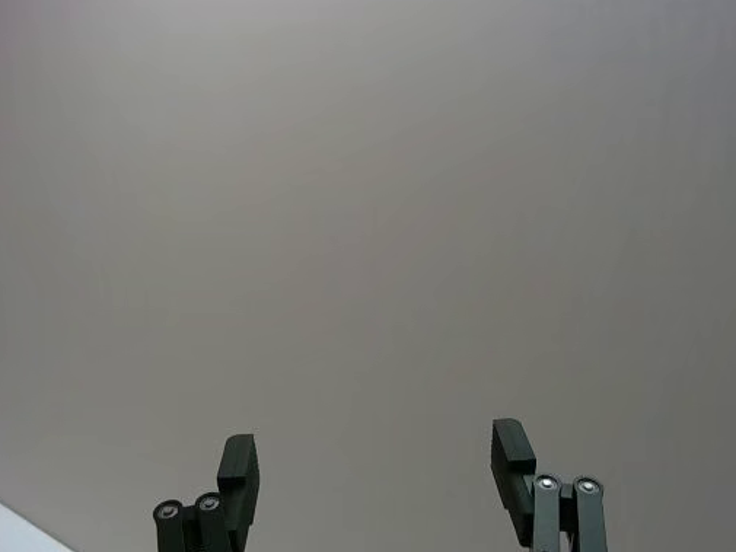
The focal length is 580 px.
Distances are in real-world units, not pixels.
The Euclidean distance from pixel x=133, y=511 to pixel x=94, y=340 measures 189 millimetres.
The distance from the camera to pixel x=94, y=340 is 632 millimetres.
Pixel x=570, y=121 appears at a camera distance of 409 millimetres.
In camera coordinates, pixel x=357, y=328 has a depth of 484 millimetres.
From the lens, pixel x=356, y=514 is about 465 millimetres away.
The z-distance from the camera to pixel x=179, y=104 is 575 millimetres.
